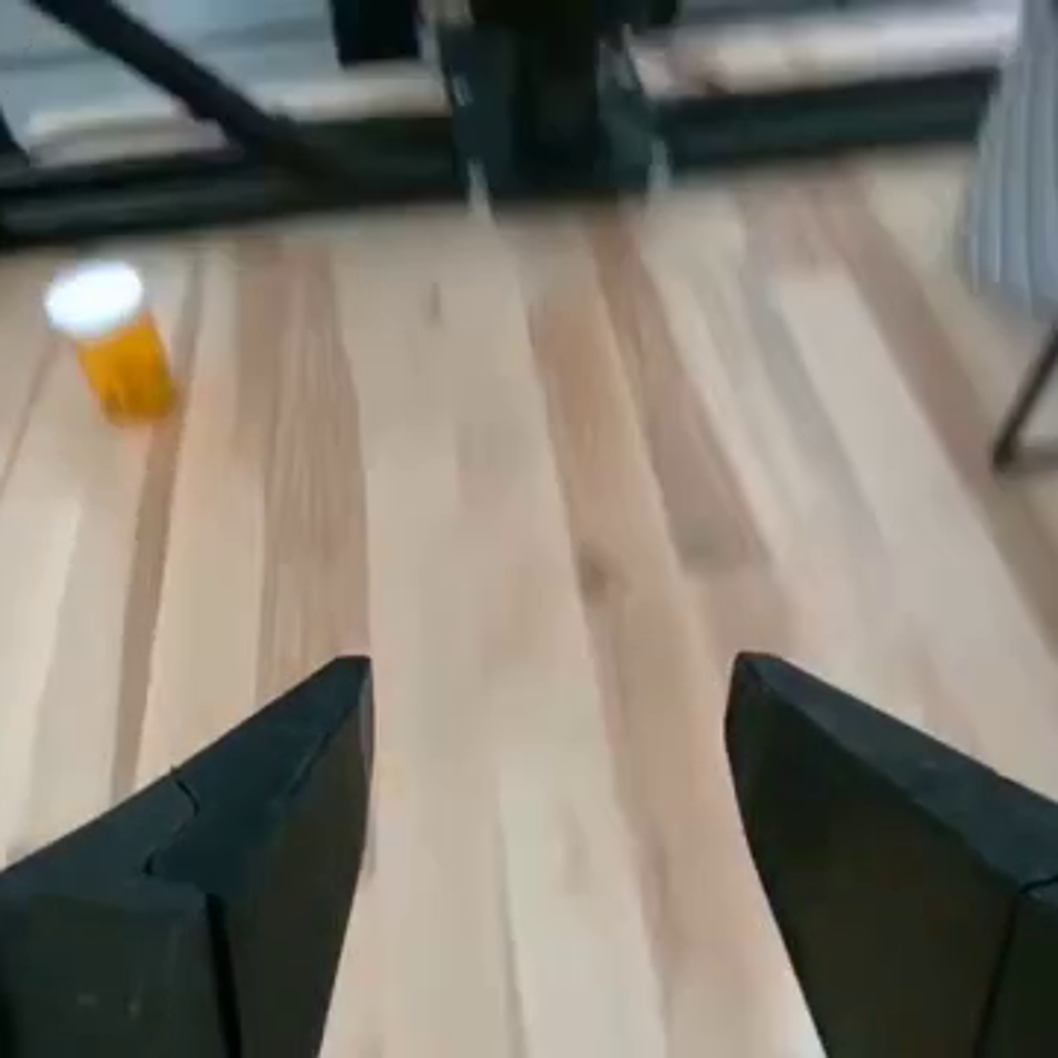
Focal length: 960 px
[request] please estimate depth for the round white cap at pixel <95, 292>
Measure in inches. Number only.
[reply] 17.6
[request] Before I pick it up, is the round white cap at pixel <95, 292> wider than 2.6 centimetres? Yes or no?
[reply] Yes
